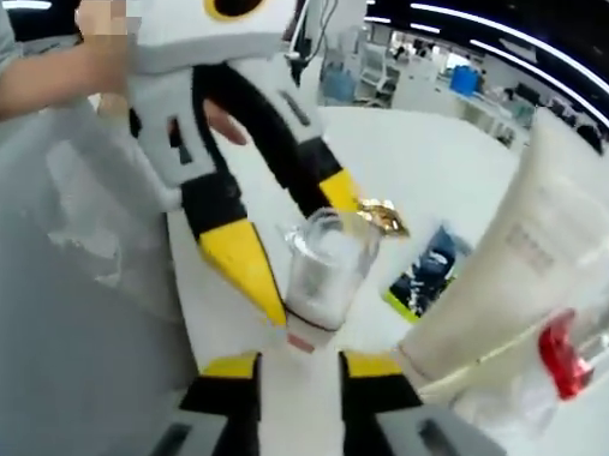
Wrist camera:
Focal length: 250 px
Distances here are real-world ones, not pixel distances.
1. Find the distance between point <173, 46> and point <204, 251>.
About 9.0cm.
2. distance from point <244, 171> to point <255, 281>?
About 27.1cm.
3. Would you say point <255, 281> lies more than 16cm from where the camera is? Return a boolean.
False
4. For this image, determine the depth of point <231, 191>.
About 9.6cm.
5. Camera-wise, point <173, 46> or point <244, 171>, which is closer?
Point <173, 46>.
6. How much distance separates the camera from point <459, 291>?
About 10.1cm.
7. camera to point <204, 251> distance pls
About 9.0cm.
